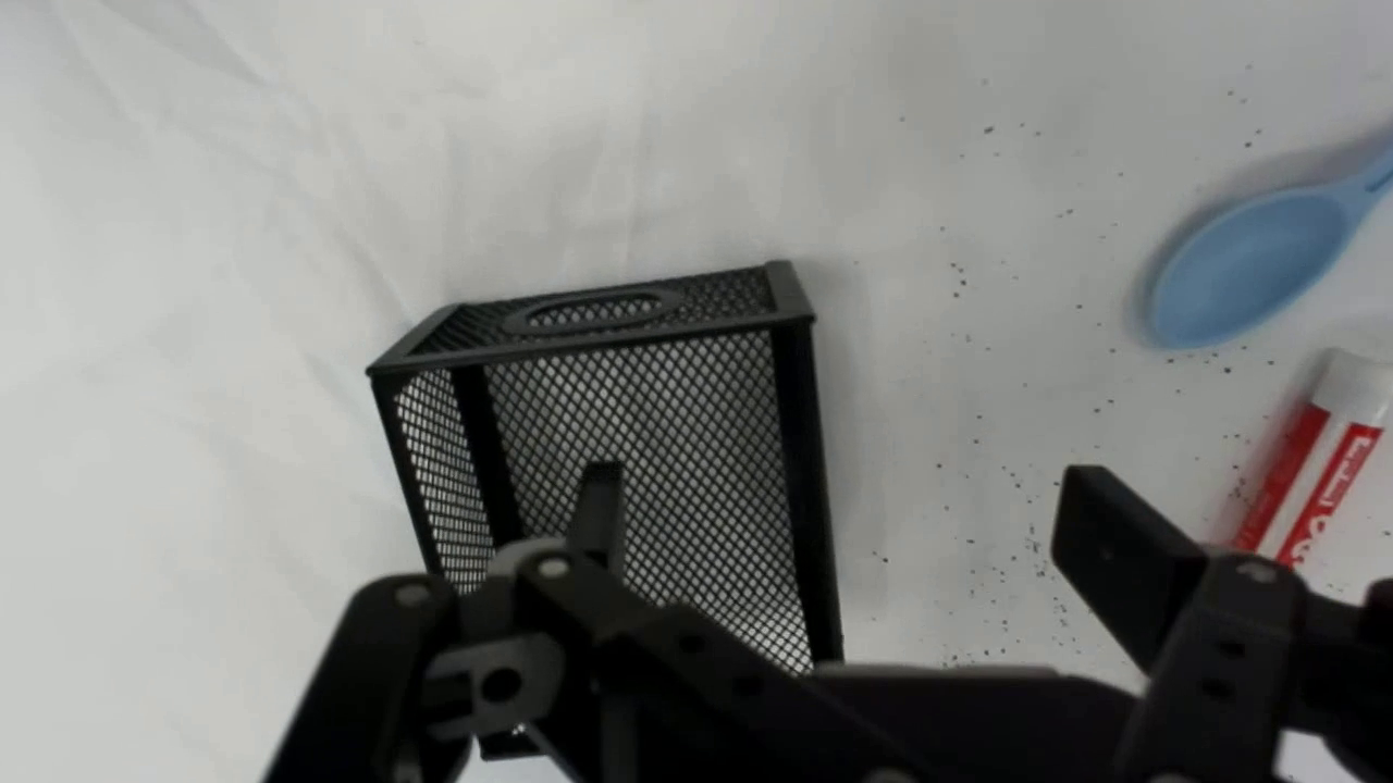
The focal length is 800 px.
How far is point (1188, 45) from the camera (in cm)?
19.9
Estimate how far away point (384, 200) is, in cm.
21.9
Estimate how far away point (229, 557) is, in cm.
26.1
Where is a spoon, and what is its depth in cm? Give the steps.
Location: (1259, 253)
Edges: (1249, 201), (1303, 292)
Apparent span = sqrt((1303 - 1249)^2 + (292 - 201)^2) = 106 px
Physical span ≈ 3.0 cm
Distance from the camera = focal length * physical span / apparent span = 800 * 3.0 / 106 = 22.6 cm
